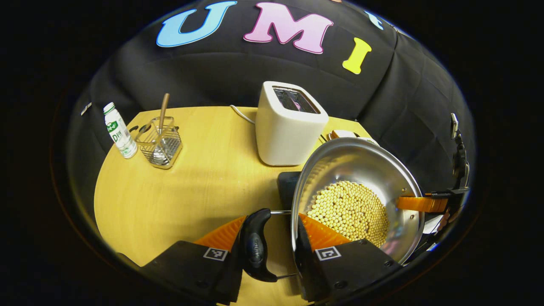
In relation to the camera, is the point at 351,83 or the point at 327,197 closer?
the point at 327,197

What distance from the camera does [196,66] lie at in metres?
0.38

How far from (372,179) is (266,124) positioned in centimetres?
25.8

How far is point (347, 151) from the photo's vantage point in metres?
0.20

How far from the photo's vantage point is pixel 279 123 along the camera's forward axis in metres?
0.25

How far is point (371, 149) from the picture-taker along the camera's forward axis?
0.20 meters

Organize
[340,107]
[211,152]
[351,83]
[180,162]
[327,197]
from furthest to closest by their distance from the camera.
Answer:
[340,107]
[351,83]
[211,152]
[180,162]
[327,197]

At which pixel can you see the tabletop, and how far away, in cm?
(191, 191), 25.1 cm

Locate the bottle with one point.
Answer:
(120, 131)

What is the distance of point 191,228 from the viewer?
0.20 meters

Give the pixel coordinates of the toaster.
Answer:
[289, 123]

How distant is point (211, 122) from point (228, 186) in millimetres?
274

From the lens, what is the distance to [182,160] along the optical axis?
0.966 ft

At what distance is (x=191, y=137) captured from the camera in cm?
35.2

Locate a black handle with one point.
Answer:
(255, 248)

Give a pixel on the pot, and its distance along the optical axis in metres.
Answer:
(361, 170), 0.222 metres

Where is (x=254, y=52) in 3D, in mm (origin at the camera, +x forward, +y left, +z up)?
(416, 86, 495)

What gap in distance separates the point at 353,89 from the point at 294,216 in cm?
93.2

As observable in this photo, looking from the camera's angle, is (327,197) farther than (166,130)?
No

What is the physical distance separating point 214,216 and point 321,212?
0.20 m

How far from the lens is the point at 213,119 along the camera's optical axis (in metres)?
0.43

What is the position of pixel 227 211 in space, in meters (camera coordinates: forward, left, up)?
(0.246, 0.096, -0.127)
